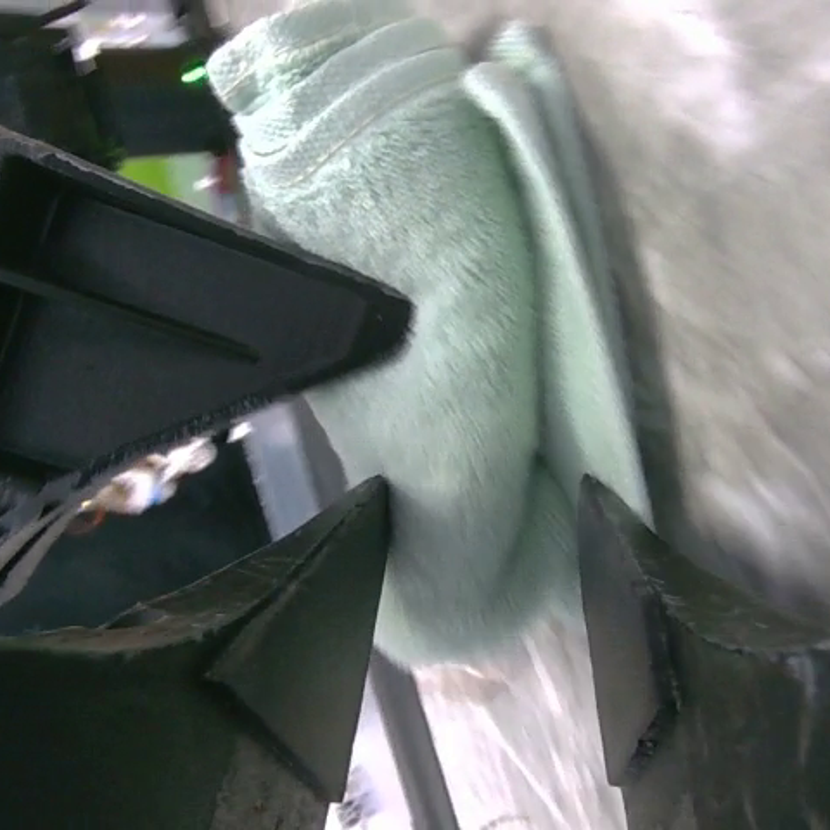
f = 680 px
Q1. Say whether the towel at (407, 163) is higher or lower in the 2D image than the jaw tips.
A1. higher

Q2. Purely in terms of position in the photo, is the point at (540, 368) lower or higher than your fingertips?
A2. higher

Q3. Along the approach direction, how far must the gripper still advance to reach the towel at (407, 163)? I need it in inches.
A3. 1.5 in

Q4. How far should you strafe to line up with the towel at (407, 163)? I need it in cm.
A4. left by 1.4 cm

